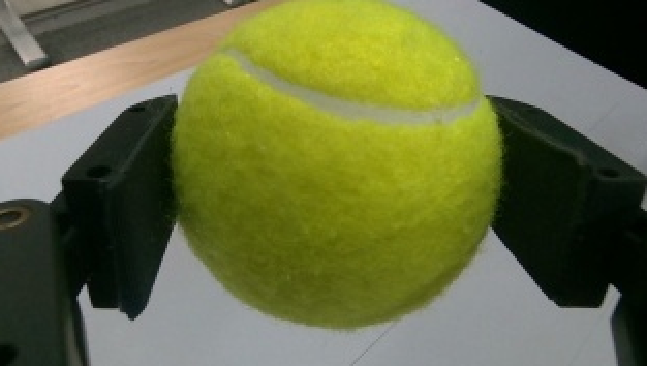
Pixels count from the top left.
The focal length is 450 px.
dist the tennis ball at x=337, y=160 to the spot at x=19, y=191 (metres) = 0.33
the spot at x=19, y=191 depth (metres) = 0.31
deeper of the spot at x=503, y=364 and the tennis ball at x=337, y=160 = spot at x=503, y=364
